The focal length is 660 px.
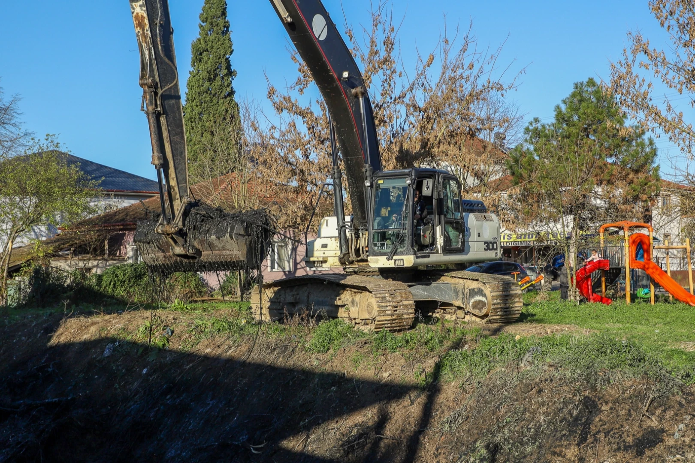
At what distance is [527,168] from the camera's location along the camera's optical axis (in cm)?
2228

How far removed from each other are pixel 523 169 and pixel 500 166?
2.70 ft

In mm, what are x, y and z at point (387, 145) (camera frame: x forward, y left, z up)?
(19922, -1198, 2597)

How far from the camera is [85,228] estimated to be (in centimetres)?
2125

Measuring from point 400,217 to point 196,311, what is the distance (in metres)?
6.43

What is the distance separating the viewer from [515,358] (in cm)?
775

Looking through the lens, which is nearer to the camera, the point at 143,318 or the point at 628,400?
the point at 628,400

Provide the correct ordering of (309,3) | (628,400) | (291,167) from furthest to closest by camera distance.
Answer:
1. (291,167)
2. (309,3)
3. (628,400)

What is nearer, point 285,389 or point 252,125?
point 285,389

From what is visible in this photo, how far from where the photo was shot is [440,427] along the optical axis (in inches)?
279

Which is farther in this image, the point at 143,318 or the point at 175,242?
the point at 143,318

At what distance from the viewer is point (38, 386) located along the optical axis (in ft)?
37.6

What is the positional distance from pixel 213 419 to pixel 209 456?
3.00ft

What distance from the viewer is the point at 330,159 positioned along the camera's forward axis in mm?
19859

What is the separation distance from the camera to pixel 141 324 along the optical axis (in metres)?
11.9

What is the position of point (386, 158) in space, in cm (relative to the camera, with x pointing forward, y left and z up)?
(1969, -116, 218)

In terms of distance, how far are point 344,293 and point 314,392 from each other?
8.55ft

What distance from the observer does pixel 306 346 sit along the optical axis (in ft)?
32.0

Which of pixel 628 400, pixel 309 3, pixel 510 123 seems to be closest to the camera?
pixel 628 400

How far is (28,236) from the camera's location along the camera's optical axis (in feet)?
72.8

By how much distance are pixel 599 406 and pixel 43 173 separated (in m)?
17.2

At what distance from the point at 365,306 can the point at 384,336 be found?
39.1 inches

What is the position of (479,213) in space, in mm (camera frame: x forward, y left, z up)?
(12031, -2405, 325)
